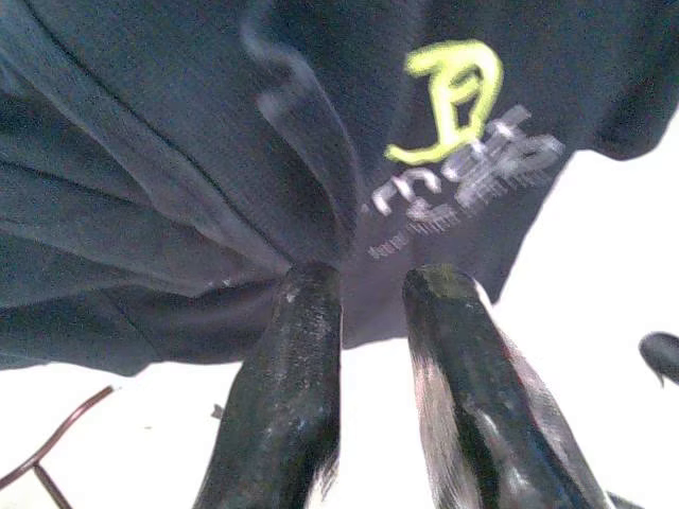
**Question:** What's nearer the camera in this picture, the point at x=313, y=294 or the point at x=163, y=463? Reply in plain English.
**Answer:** Of the point at x=163, y=463 and the point at x=313, y=294, the one nearer the lens is the point at x=313, y=294.

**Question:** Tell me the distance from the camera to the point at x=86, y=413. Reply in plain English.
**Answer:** Seen from the camera, the point at x=86, y=413 lies at a depth of 100.2 cm.

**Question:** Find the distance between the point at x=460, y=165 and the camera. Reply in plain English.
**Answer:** From the look of it, the point at x=460, y=165 is 26.9 cm from the camera.

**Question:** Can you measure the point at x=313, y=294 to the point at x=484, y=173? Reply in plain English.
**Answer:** Taking depth into account, the point at x=313, y=294 and the point at x=484, y=173 are 24.2 cm apart.

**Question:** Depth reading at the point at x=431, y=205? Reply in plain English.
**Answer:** The range from the camera to the point at x=431, y=205 is 30.1 cm.

